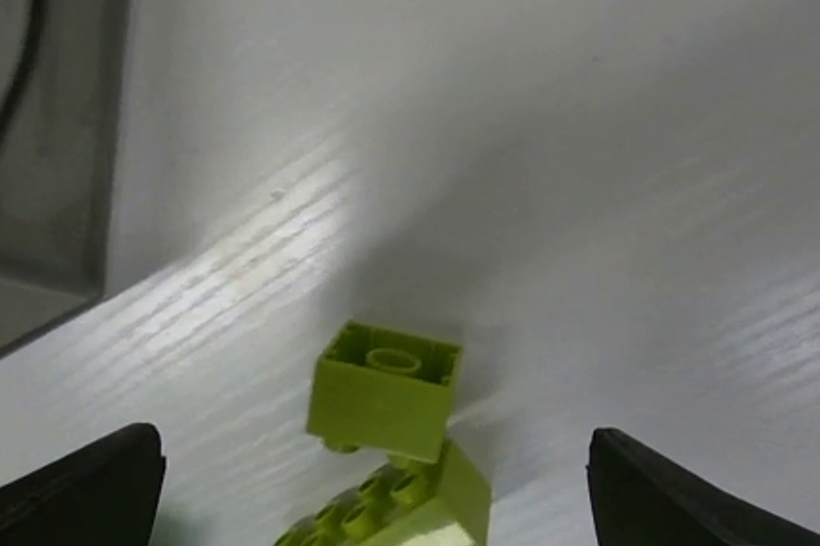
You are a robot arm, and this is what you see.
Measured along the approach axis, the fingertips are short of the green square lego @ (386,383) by 2.2 centimetres.
